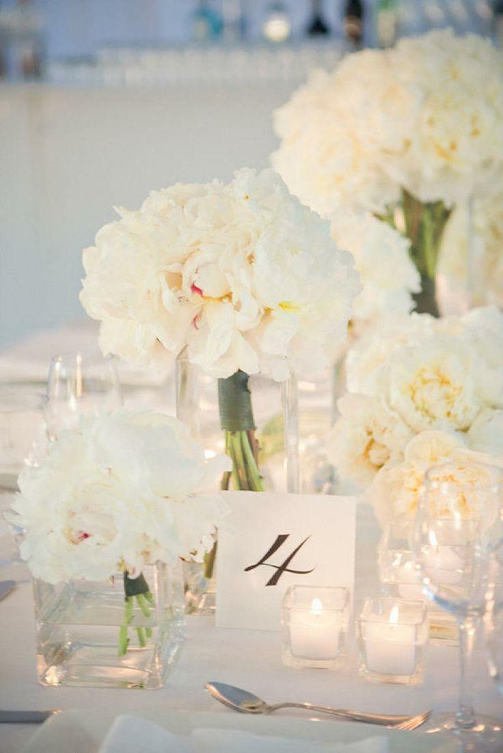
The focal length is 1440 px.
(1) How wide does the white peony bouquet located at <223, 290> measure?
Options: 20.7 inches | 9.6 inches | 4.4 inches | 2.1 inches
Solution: 9.6 inches
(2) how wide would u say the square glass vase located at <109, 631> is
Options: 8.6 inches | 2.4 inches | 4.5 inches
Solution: 4.5 inches
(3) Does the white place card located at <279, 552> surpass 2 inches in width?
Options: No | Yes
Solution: Yes
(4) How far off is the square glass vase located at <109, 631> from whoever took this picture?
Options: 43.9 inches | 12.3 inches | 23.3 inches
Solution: 43.9 inches
